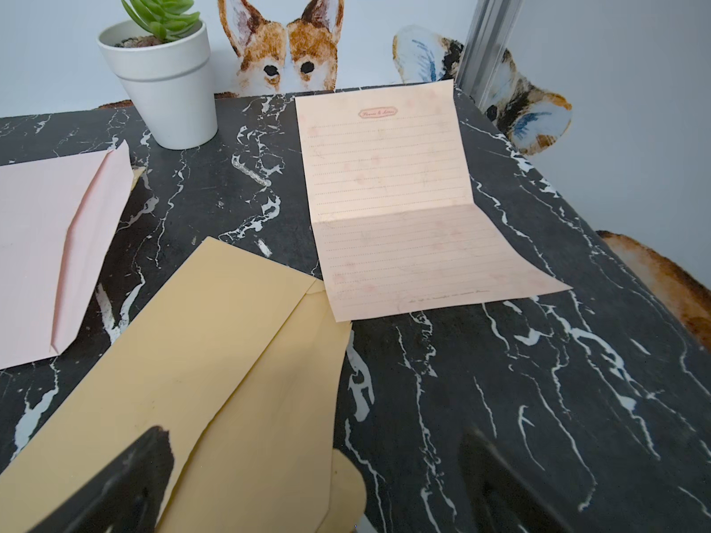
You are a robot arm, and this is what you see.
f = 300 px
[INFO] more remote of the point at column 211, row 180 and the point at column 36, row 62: point at column 36, row 62
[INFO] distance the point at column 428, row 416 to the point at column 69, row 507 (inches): 6
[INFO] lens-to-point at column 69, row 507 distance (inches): 2
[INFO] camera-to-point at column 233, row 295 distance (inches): 8
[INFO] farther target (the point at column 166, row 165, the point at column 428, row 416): point at column 166, row 165
